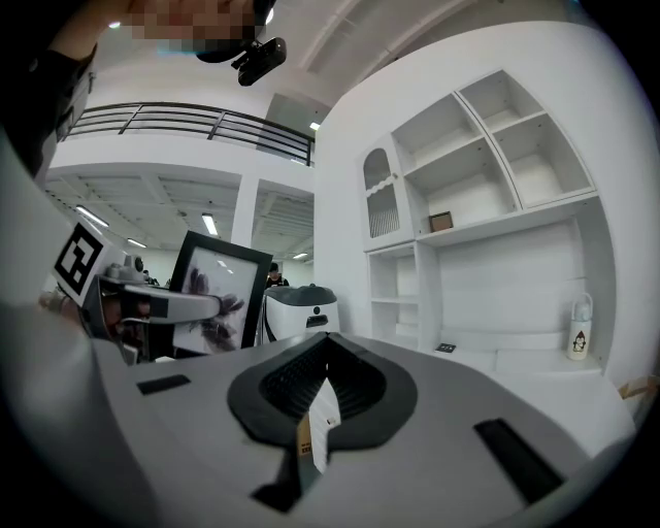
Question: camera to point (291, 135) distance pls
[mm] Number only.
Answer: 2235

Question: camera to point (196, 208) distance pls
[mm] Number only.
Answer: 2465

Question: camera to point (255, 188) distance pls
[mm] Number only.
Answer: 1630

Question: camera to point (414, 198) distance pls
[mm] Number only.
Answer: 656

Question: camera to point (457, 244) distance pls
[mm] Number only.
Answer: 635

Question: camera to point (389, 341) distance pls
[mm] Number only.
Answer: 752

